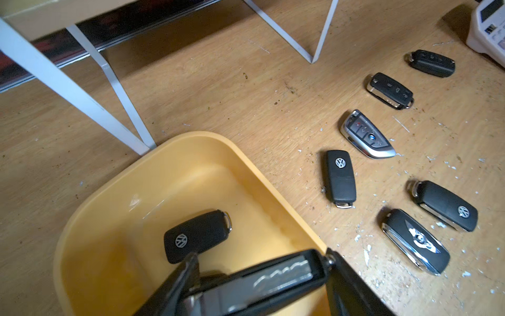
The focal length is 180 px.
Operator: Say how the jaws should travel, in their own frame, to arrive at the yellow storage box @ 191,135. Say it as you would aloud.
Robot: Seven centimetres left, three centimetres up, ten centimetres forward.
